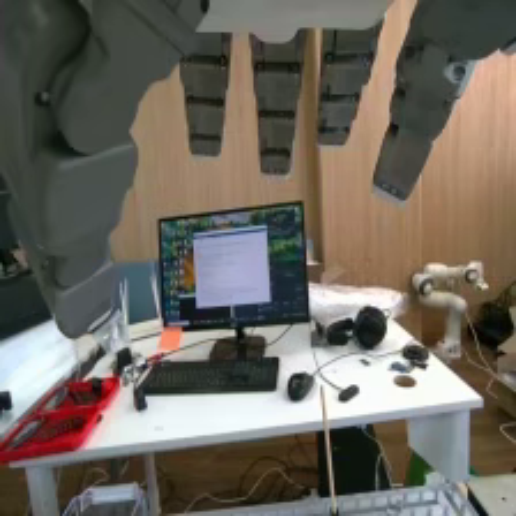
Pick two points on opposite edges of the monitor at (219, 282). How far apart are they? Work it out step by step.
True span ≈ 52.4 cm
Edge pixels: (163, 286), (305, 276)
Span in pixels = √((305 - 163)² + (286 - 276)²) = 142 px
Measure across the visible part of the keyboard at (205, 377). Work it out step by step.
True span ≈ 43.6 cm
Edge pixels: (143, 380), (277, 374)
Span in pixels = √((277 - 143)² + (380 - 374)²) = 134 px
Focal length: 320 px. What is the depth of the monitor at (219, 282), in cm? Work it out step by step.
Distance from the camera = focal length × true span / span in pixels = 320 × 52.4 / 142 = 118.1 cm
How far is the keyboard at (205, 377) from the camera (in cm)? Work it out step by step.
Distance from the camera = focal length × true span / span in pixels = 320 × 43.6 / 134 = 104.1 cm
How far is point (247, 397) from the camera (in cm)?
90.9
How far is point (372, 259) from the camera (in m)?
2.673
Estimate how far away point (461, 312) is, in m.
2.489
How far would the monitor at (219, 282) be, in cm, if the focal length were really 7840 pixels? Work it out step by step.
Distance from the camera = focal length × true span / span in pixels = 7840 × 52.4 / 142 = 2893.1 cm
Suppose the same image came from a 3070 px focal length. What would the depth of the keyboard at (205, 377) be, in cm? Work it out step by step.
Distance from the camera = focal length × true span / span in pixels = 3070 × 43.6 / 134 = 998.9 cm
